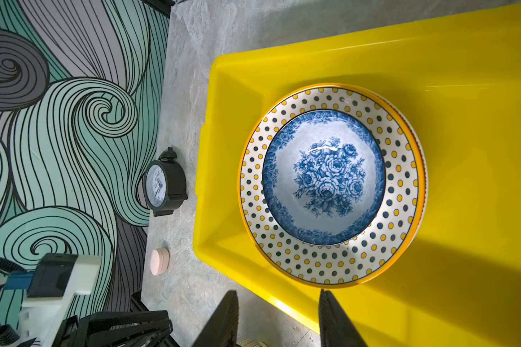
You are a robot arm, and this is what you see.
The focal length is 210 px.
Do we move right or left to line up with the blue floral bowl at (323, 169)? right
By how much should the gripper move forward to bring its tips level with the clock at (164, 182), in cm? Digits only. 33.7
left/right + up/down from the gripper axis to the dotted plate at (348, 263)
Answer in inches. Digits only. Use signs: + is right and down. (3.1, 3.3)
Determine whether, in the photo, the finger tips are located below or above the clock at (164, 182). below
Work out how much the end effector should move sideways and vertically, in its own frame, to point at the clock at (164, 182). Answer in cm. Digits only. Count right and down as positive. (-23.4, 11.1)
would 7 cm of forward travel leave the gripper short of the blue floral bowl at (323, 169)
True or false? true
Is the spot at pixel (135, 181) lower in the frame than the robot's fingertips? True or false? false
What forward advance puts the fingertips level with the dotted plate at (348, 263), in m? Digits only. 0.100
